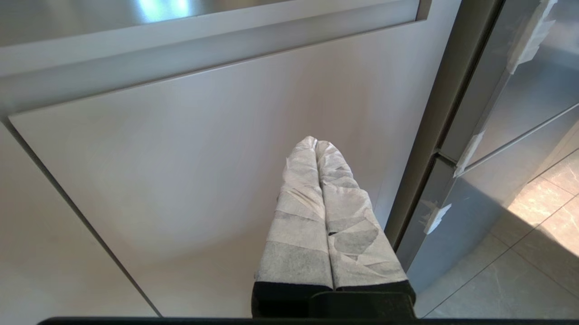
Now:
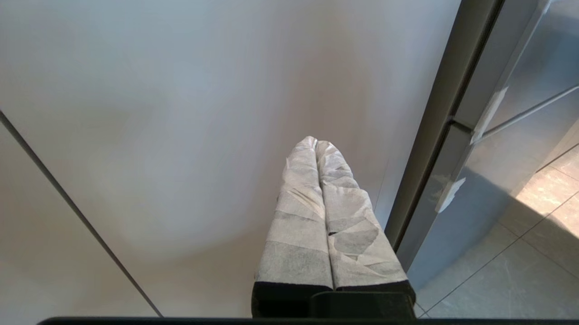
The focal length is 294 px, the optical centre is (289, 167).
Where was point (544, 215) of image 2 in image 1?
[534, 225]
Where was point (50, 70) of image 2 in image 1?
[102, 155]
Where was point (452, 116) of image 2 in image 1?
[438, 149]
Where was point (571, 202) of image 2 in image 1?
[560, 213]
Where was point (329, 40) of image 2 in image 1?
[324, 105]
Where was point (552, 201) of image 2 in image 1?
[542, 211]
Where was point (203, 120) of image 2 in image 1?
[218, 176]
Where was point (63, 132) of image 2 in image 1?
[106, 197]
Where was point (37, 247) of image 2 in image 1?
[79, 284]
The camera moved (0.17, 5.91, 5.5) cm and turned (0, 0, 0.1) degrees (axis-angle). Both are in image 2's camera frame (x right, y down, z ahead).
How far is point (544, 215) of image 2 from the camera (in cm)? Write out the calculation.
Same point in image 1: (534, 225)
Lens distortion: small
With the camera's turn undone = (534, 225) rotated by (0, 0, -0.1) degrees = (534, 225)
Shift in x = 534 − 544 = -10 px
Pixels from centre = 534 − 289 = 245 px
Depth = (focal length × move right − pixels from centre × move ahead) / shift = (294 × 0.17 − 245 × 5.5) / (-10) = (49.98 − 1347.5) / (-10) = -1297.52 / (-10) = 129.8 cm
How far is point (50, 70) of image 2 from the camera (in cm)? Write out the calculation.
Same point in image 1: (102, 155)
Lens distortion: small
With the camera's turn undone = (102, 155) rotated by (0, 0, -0.1) degrees = (102, 155)
Shift in y = 155 − 70 = 85 px
Pixels from centre = 155 − 167 = -12 px
Depth = (focal length × move down − pixels from centre × move ahead) / shift = (294 × 5.91 − (-12) × 5.5) / 85 = (1737.54 − (-66)) / 85 = 1803.54 / 85 = 21.2 cm
